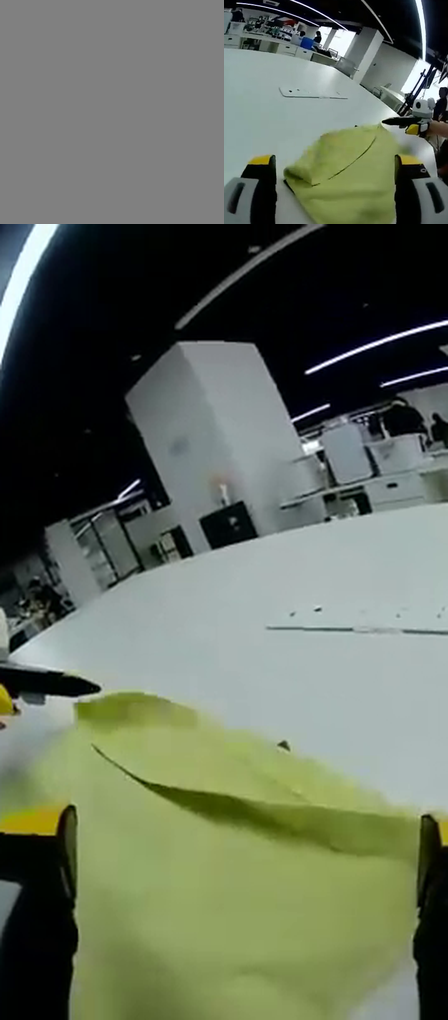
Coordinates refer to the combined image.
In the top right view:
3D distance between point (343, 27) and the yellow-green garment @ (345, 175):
21.1 ft
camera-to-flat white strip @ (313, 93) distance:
1.2 ft
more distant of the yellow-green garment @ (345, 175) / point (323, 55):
point (323, 55)
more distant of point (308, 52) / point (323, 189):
point (308, 52)
